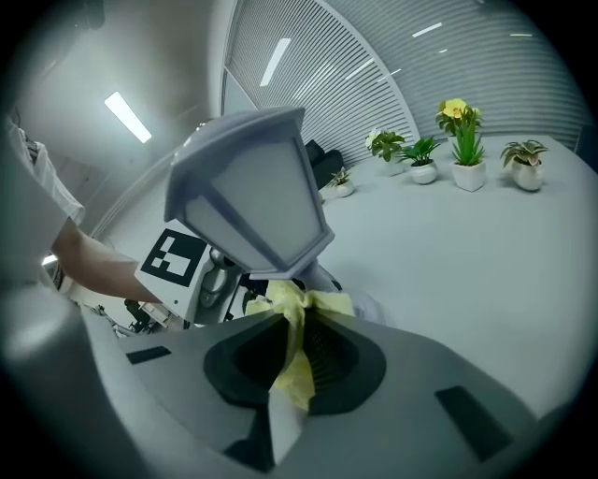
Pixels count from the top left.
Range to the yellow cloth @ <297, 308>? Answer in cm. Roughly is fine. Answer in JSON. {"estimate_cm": 8}
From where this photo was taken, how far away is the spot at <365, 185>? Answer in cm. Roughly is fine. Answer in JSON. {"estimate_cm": 42}
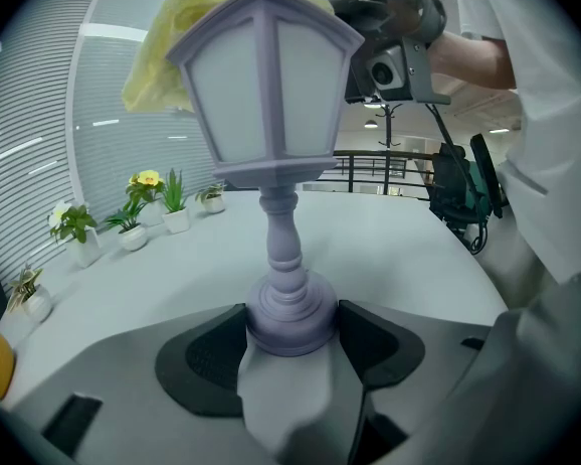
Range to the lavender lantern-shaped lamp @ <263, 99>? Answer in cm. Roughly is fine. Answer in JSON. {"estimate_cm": 3}
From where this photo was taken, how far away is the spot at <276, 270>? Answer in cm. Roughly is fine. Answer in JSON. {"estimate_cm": 9}
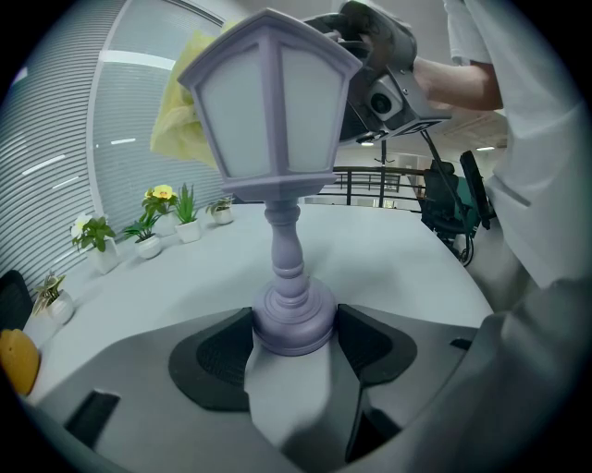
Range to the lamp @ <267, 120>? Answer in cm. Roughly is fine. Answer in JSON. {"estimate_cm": 3}
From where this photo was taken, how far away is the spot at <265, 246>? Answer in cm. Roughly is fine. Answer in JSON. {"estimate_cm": 24}
